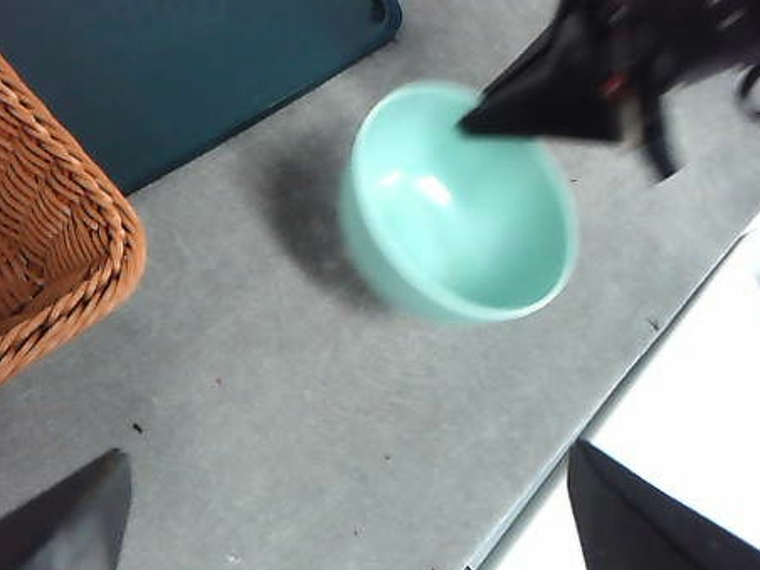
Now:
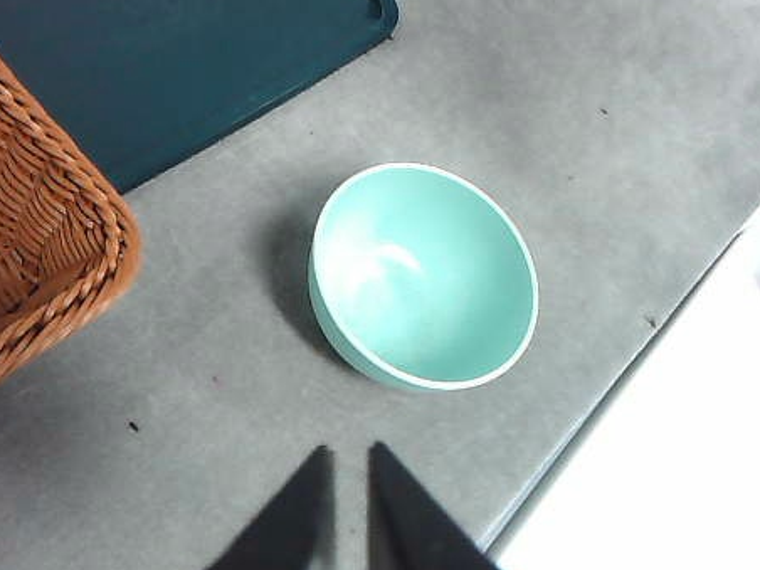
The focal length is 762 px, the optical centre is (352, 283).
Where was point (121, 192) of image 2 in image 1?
[126, 193]
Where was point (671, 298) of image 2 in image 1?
[674, 301]
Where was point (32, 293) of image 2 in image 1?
[37, 294]
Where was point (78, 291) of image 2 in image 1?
[83, 293]
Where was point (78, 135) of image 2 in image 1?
[82, 137]
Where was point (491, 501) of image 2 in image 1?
[495, 502]
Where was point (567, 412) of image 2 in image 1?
[570, 415]
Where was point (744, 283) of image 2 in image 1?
[746, 284]
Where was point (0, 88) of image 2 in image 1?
[6, 90]
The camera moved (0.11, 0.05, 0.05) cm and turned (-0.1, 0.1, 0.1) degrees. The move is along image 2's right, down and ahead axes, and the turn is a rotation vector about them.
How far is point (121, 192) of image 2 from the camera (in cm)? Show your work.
In image 1: (126, 193)
Lens distortion: small
Without the rotation = (126, 193) rotated by (0.1, -0.1, -0.1) degrees = (124, 192)
Parallax in x = 124 - 121 = 3 px, too small to triangulate
Depth by eye ~ 38.5 cm
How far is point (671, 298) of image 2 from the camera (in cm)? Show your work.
In image 1: (674, 301)
Lens distortion: small
Without the rotation = (674, 301) rotated by (0.1, -0.1, -0.1) degrees = (672, 299)
Parallax in x = 672 - 671 = 1 px, too small to triangulate
Depth by eye ~ 49.8 cm
